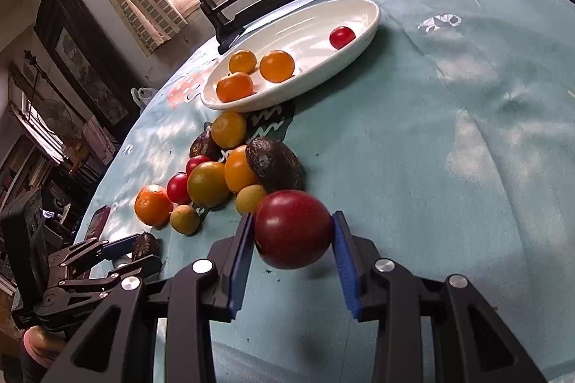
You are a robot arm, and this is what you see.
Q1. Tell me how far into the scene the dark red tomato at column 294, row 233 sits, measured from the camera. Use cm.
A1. 9.9

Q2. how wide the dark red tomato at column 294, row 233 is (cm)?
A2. 3.5

